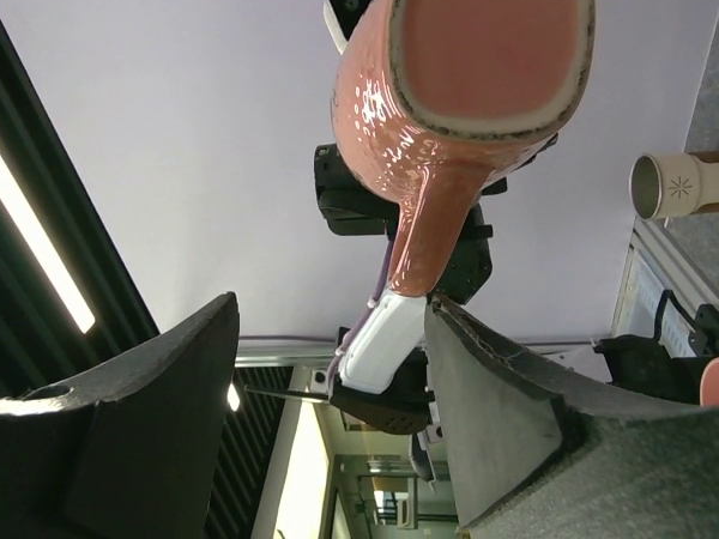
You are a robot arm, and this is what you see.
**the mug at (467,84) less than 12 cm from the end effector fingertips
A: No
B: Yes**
B

